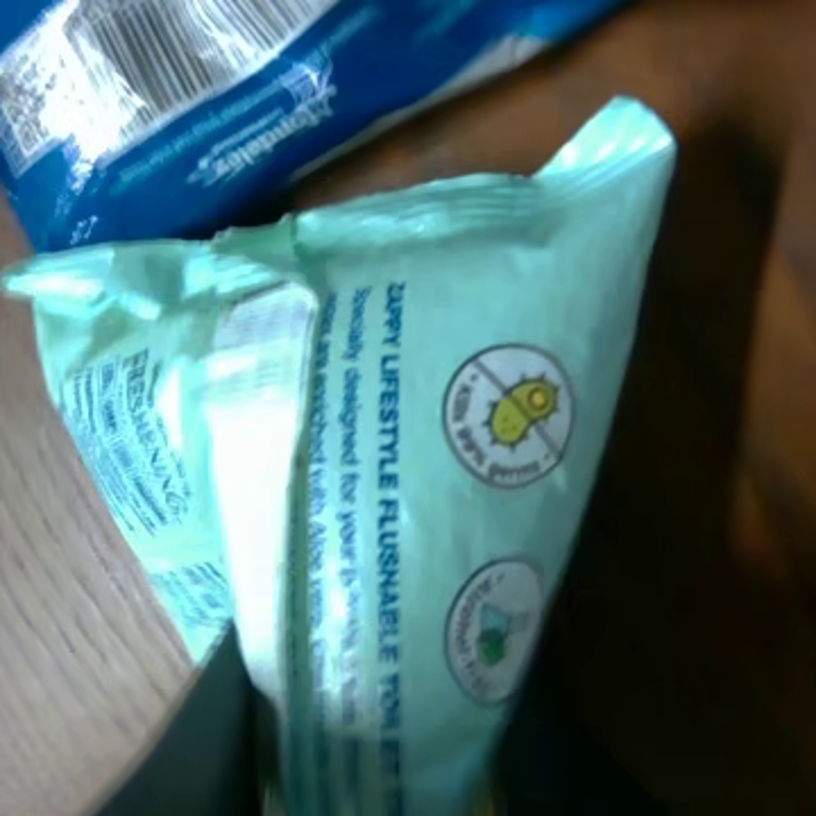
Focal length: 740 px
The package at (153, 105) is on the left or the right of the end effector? Left.
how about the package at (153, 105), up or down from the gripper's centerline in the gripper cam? Up.
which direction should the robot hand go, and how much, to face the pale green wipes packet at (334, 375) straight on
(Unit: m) Left by 0.002 m, up by 0.046 m.
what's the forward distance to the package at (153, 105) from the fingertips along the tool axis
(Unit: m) Approx. 0.023 m.
